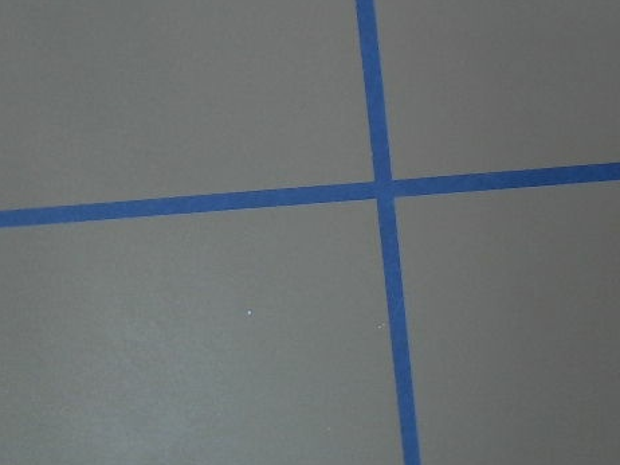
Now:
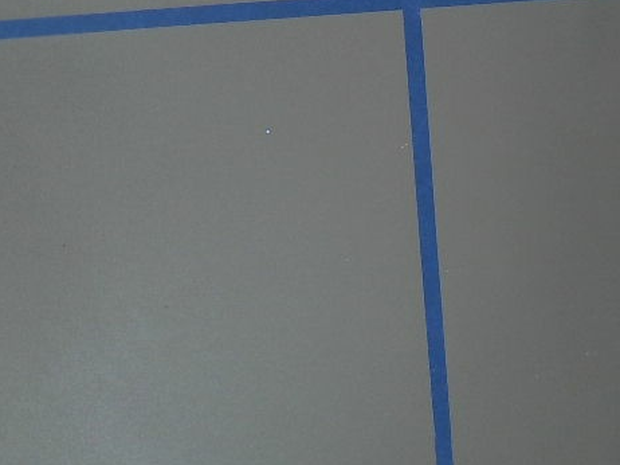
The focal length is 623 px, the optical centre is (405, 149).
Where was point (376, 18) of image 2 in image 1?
[351, 206]
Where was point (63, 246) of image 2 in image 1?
[67, 411]
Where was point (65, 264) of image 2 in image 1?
[70, 426]
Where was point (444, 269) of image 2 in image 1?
[423, 438]
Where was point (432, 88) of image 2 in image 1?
[408, 272]
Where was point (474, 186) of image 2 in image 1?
[450, 363]
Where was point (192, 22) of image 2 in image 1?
[174, 212]
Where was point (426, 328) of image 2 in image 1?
out of view
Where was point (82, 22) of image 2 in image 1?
[72, 212]
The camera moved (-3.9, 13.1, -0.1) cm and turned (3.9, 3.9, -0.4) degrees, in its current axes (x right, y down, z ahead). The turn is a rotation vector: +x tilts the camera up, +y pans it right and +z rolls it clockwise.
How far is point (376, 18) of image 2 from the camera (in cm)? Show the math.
Same point in image 1: (351, 206)
Lens distortion: small
Corrected for the turn = (351, 206) rotated by (-3.9, -3.9, 0.4) degrees = (307, 249)
Shift in y = 249 − 18 = 231 px
Pixels from centre = 249 − 149 = 100 px
Depth = (focal length × move down − pixels from centre × move ahead) ÷ shift = (623 × 13.1 − 100 × (-0.1)) ÷ 231 = (8161.3 − (-10)) ÷ 231 = 8171.3 ÷ 231 = 35.4 cm
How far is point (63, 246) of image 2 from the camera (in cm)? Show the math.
Same point in image 1: (67, 411)
Lens distortion: small
Corrected for the turn = (67, 411) rotated by (-3.9, -3.9, 0.4) degrees = (-5, 472)
Shift in y = 472 − 246 = 226 px
Pixels from centre = 472 − 149 = 323 px
Depth = (focal length × move down − pixels from centre × move ahead) ÷ shift = (623 × 13.1 − 323 × (-0.1)) ÷ 226 = (8161.3 − (-32.3)) ÷ 226 = 8193.6 ÷ 226 = 36.3 cm
